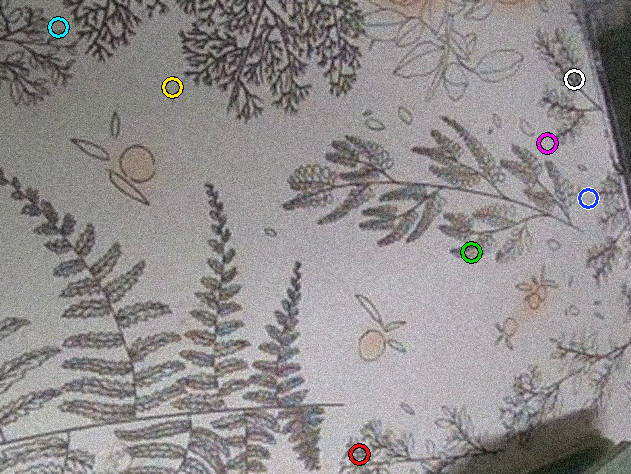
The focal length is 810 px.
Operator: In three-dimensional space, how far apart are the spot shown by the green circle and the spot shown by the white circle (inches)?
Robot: approx. 2.7 in
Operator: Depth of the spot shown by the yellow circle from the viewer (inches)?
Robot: approx. 6.5 in
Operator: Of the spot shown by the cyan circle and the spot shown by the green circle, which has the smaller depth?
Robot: the spot shown by the cyan circle
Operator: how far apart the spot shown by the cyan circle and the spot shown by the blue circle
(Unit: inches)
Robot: approx. 6.6 in
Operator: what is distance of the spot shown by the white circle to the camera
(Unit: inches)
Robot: approx. 9.6 in
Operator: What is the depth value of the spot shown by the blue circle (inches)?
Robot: approx. 9.8 in
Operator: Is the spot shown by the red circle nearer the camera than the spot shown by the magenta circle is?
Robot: yes
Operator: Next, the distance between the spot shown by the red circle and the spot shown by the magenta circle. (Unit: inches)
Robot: approx. 4.2 in
